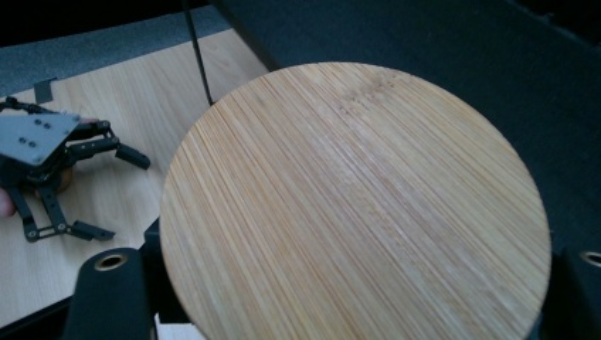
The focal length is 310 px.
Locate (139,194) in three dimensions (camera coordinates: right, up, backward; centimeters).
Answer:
(-19.3, -3.0, -37.0)

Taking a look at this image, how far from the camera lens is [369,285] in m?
0.06

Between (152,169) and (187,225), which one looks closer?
(187,225)

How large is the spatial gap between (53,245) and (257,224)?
382 millimetres

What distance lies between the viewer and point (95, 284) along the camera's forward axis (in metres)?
0.06

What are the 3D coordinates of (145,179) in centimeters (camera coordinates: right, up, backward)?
(-19.2, -1.2, -38.2)

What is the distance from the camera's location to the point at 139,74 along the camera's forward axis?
47.0 centimetres

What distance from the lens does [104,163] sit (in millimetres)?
388

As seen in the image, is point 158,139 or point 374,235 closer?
point 374,235

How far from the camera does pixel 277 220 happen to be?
0.07m

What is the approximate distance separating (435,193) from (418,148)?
1.3cm

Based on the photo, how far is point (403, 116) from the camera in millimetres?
81

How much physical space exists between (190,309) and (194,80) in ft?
1.53

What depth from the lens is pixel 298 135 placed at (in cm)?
7.8

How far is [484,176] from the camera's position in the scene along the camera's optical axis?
0.07 meters

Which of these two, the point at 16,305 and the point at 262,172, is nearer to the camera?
the point at 262,172

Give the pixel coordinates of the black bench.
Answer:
(425, 48)

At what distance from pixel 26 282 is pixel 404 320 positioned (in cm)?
41.0

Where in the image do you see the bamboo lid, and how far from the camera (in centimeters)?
(355, 197), 6.9 centimeters
